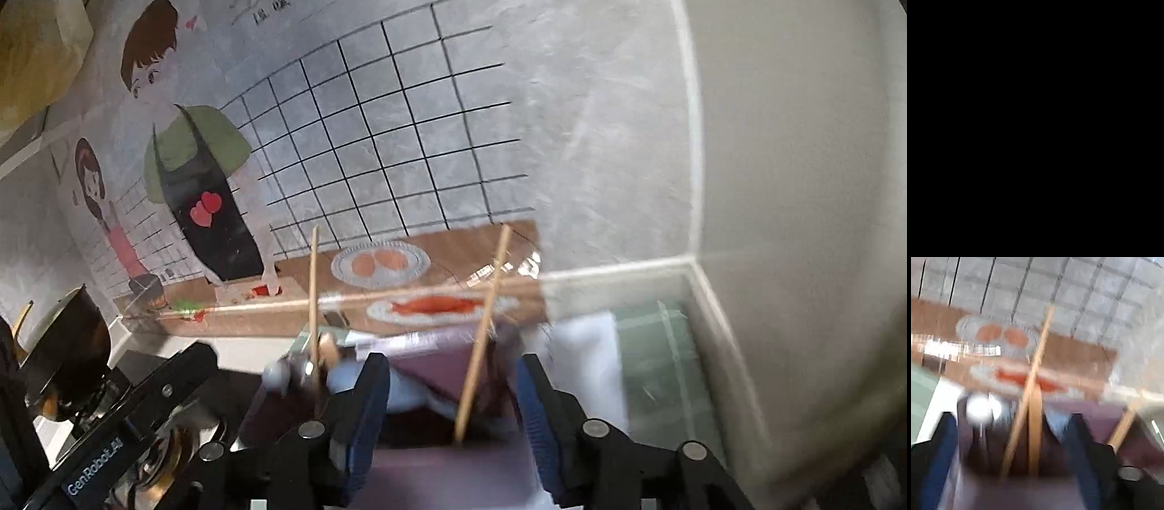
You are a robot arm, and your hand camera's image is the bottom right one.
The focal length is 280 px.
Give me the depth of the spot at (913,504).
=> Roughly 7.3 centimeters from the viewpoint.
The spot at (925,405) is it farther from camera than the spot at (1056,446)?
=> Yes
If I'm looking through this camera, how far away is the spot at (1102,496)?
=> About 8.3 centimeters.
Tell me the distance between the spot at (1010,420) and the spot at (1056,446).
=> About 4.4 centimeters apart.
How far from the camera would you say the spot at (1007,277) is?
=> About 31.1 centimeters from the camera.
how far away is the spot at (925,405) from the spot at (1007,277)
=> roughly 18.7 centimeters
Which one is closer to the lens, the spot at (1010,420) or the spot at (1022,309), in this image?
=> It looks like the spot at (1010,420) is nearer.
